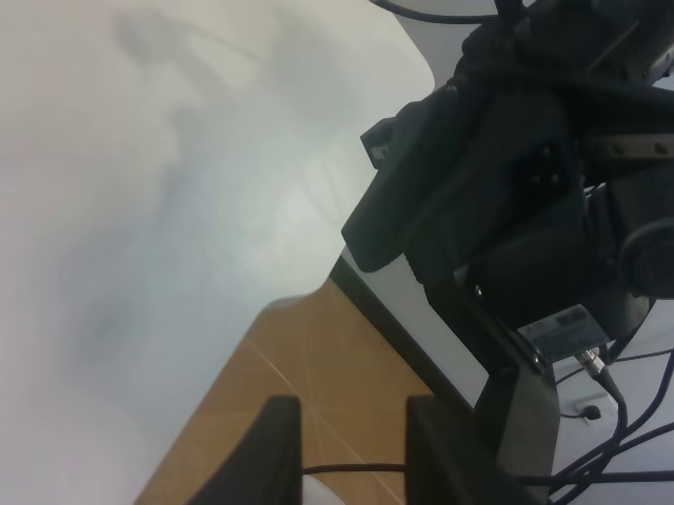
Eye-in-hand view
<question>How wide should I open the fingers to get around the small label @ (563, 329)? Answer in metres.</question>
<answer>0.048 metres</answer>
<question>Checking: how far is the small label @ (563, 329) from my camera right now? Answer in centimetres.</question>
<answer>44.3 centimetres</answer>
